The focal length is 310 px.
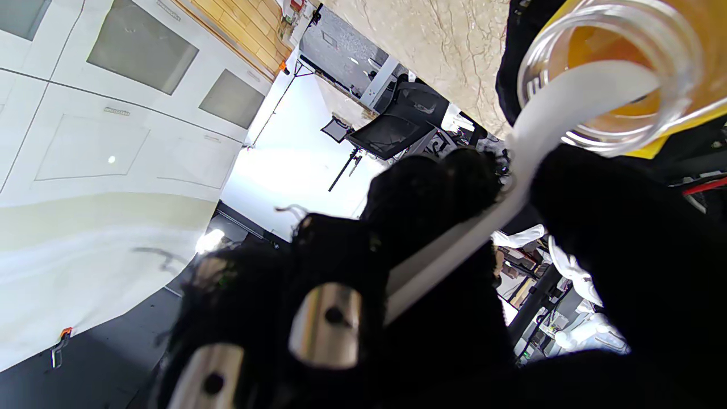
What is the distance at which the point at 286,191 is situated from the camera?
3.768 metres

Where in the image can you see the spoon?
(545, 130)

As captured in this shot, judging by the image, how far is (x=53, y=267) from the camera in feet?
2.050

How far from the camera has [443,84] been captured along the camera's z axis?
0.770 m

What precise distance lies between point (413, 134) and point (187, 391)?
5.463ft

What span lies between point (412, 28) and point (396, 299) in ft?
2.241

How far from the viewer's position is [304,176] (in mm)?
3675

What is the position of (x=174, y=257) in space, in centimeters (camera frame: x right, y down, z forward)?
(-62.0, 17.7, 101.3)

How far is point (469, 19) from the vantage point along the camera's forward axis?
48.9cm

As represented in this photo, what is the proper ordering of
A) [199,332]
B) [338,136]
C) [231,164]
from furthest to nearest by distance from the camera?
[338,136] → [231,164] → [199,332]

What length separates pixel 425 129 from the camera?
163.2 centimetres

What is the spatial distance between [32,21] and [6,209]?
0.299m

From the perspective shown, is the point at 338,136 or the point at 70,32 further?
the point at 338,136

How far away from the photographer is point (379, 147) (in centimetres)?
169.5

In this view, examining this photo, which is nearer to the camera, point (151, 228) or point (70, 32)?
point (70, 32)

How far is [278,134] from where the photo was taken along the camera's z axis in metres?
3.611

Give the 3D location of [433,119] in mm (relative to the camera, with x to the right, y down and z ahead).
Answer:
(378, -448, 1661)

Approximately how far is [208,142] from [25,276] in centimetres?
47.6
